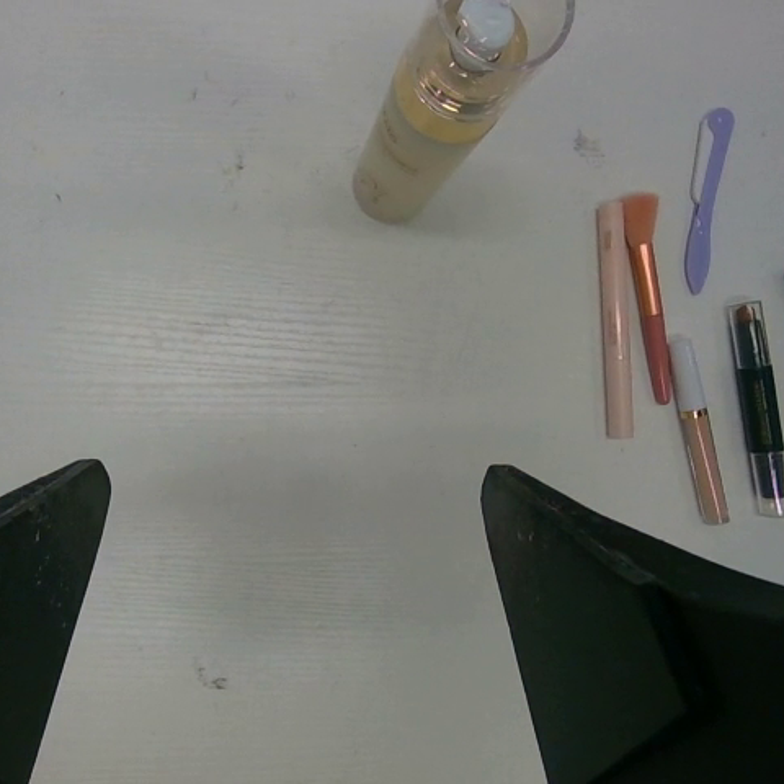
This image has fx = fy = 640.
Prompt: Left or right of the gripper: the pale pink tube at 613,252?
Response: Right

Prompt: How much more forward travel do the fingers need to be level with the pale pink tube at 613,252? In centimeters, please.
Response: About 20.3 centimetres

